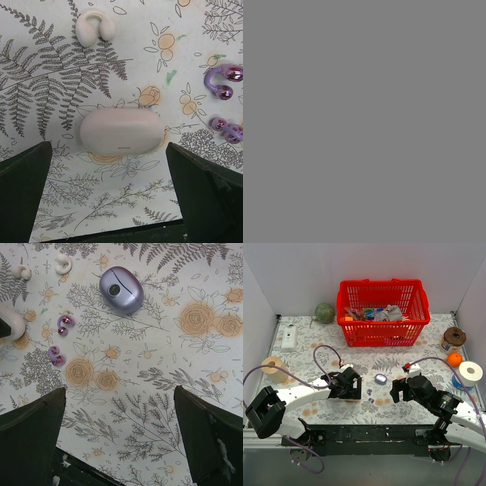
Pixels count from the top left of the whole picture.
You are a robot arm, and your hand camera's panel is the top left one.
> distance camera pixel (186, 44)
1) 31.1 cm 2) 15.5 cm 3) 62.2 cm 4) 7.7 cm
2
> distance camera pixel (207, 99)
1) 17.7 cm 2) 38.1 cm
1
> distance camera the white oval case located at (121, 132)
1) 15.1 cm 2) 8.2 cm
1
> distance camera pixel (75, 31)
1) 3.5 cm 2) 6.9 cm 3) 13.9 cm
3
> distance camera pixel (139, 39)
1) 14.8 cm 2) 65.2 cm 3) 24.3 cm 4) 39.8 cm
1
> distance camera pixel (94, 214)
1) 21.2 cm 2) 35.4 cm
1
